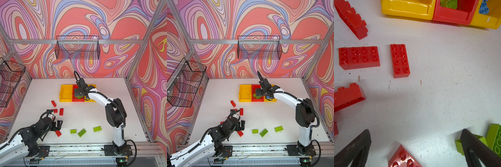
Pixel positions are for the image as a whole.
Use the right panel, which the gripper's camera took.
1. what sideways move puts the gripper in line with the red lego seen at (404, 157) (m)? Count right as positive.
-0.017
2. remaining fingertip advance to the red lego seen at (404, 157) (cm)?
1.9
